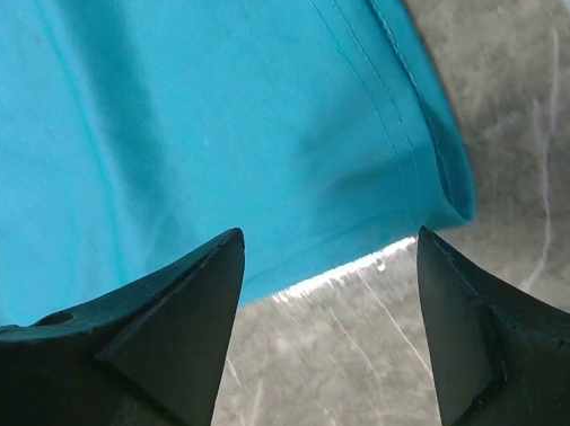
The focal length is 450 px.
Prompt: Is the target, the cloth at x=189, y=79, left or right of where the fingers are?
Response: left

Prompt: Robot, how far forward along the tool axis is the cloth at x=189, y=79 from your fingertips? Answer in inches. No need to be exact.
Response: 3

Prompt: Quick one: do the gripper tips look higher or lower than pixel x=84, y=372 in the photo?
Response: higher

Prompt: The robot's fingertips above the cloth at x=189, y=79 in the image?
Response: no

